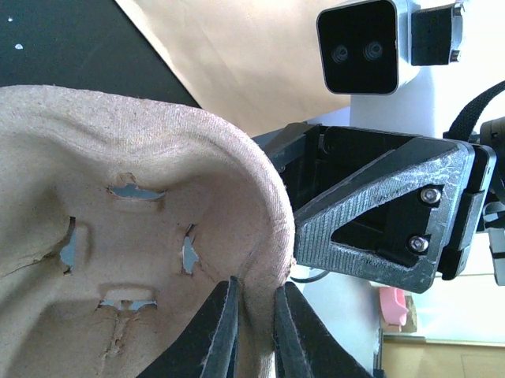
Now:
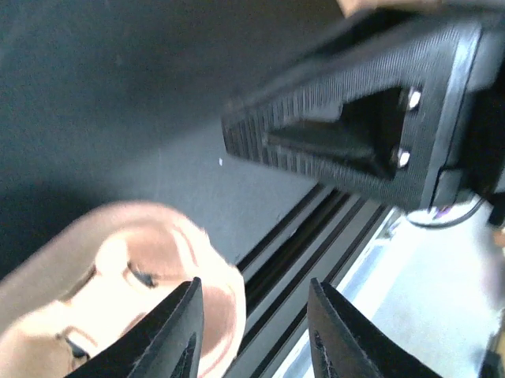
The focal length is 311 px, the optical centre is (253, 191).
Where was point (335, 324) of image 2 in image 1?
on the gripper
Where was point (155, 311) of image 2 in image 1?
on the gripper
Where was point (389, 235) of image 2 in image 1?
hidden
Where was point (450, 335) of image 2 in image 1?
hidden
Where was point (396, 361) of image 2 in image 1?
on the gripper
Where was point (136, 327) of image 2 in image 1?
on the gripper
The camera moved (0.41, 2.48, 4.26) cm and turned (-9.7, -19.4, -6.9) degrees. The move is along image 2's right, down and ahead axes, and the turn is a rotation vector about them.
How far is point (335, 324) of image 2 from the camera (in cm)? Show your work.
In image 1: it moves with the camera, so can't triangulate
Depth by eye ≈ 6.5 cm
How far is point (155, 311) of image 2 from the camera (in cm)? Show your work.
In image 1: it moves with the camera, so can't triangulate
Depth by eye ≈ 7.0 cm
